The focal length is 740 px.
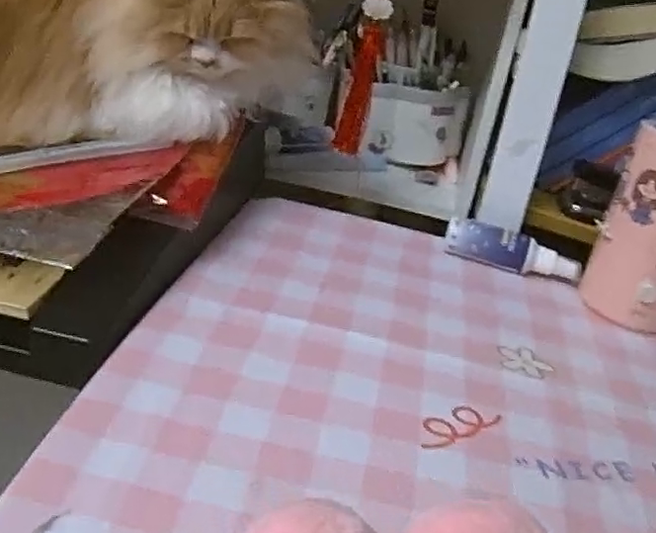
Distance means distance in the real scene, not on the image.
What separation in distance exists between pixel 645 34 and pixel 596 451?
15.69 inches

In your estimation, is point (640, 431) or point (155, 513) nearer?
point (155, 513)

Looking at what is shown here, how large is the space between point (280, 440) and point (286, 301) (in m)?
0.15

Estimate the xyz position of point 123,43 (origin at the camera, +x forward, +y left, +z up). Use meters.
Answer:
(0.517, 0.149, 0.170)

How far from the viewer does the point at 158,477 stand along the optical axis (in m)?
0.33

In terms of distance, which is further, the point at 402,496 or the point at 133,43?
the point at 133,43

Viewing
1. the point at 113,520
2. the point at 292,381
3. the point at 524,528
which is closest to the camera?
the point at 524,528

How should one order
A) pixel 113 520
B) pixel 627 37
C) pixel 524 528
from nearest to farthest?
pixel 524 528 → pixel 113 520 → pixel 627 37

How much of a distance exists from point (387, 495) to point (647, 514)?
0.486 ft

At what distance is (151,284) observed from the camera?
47.0 cm

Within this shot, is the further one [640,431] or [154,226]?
[154,226]

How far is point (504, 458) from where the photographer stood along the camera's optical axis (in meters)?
0.38

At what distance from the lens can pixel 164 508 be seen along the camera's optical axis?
30.8 cm

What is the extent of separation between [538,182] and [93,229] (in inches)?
17.62

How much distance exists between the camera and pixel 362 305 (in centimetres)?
51.2

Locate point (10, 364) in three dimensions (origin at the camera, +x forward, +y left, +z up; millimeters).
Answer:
(420, 194, -52)

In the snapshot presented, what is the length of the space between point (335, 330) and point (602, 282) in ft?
0.79

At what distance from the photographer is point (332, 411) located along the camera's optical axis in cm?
39.3

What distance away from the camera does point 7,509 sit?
0.29 metres

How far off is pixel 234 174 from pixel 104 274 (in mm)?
186

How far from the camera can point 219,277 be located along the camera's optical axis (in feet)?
1.69

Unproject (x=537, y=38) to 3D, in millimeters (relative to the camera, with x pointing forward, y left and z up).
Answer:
(571, -166, 193)

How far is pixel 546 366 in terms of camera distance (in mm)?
482
